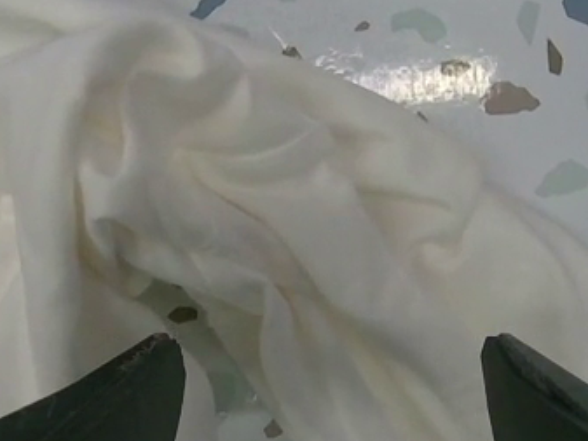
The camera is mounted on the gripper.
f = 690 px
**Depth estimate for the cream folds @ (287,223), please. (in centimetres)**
roughly 18.2 centimetres

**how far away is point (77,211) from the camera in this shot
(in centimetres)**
roughly 14.1 centimetres

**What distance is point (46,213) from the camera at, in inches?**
roughly 5.5 inches

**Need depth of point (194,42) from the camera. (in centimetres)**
roughly 15.5 centimetres

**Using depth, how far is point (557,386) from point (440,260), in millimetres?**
roughly 115 millimetres

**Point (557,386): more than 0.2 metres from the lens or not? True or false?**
false

